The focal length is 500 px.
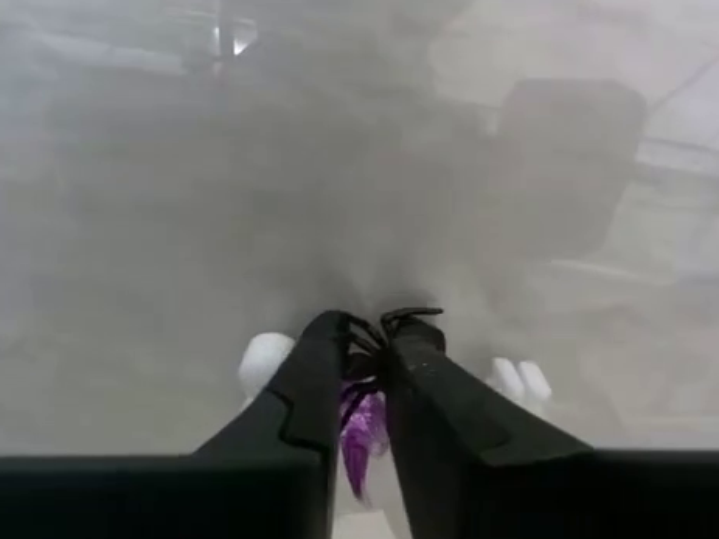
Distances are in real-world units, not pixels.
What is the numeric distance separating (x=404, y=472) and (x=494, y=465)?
0.116 ft

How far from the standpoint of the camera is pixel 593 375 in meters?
0.122

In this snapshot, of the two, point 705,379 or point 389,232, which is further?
point 705,379

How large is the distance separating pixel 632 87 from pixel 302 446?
0.283 ft

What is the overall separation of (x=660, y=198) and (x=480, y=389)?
6.0 cm

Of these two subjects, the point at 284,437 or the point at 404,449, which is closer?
the point at 284,437

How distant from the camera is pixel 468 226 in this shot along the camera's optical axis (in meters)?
0.102

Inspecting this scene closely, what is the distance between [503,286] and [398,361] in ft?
0.105

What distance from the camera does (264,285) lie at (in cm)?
10.1

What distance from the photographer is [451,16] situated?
8.6 centimetres

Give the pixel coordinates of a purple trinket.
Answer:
(361, 423)

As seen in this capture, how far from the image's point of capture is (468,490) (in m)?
0.063

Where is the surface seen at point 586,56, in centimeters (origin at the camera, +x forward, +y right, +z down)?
(9.2, 4.0, -3.8)

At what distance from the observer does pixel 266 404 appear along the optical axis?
71 mm

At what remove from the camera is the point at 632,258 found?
0.362ft

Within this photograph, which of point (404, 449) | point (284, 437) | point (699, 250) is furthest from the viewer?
point (699, 250)

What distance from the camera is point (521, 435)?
0.065 meters

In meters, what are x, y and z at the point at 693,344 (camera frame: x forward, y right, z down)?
(0.122, 0.077, 0.017)
